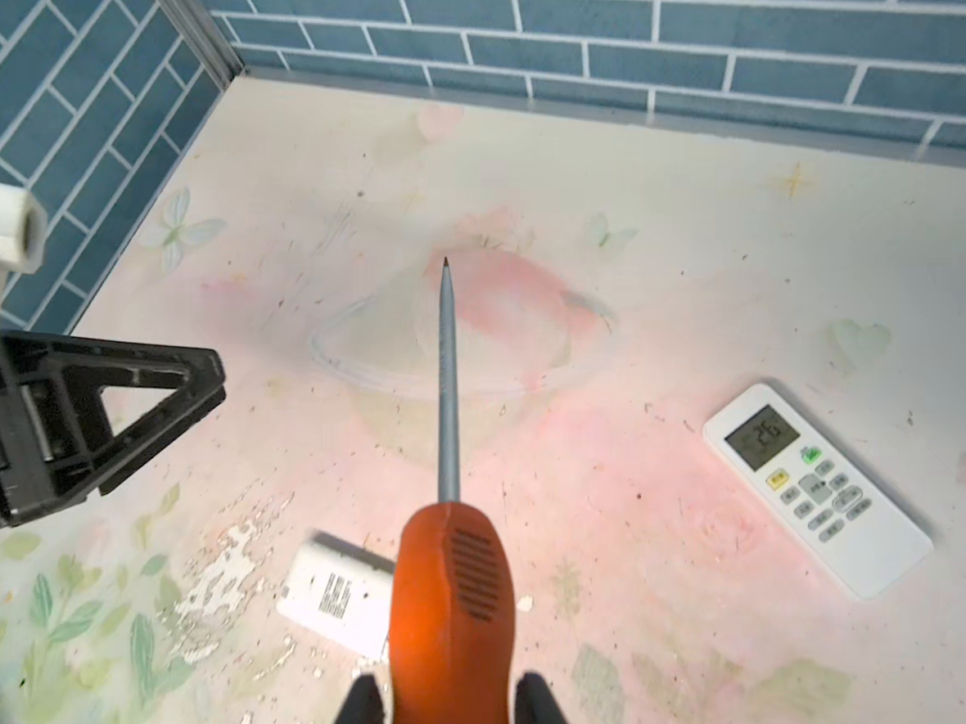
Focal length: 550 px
At a 3 centimetres opening, is the remote at (840, 515) too wide for the gripper fingers? (yes/no)
yes
Must the remote at (840, 515) go left or right to be in the horizontal centre of the picture?
left
